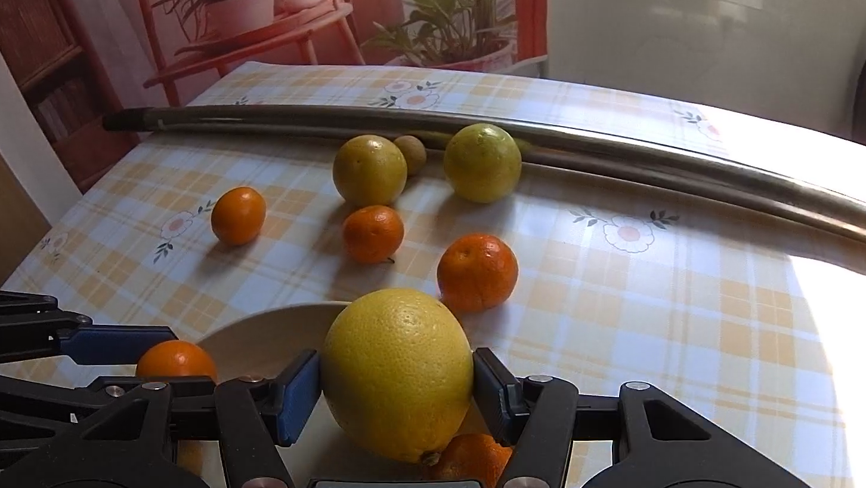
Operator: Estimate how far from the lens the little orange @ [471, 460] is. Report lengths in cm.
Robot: Approx. 12.4 centimeters
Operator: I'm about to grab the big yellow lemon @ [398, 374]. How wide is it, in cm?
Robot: Approx. 4.4 centimeters
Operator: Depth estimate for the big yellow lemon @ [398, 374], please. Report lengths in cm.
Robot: Approx. 11.5 centimeters
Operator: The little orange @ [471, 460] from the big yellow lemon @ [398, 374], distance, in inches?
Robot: Approx. 1.6 inches
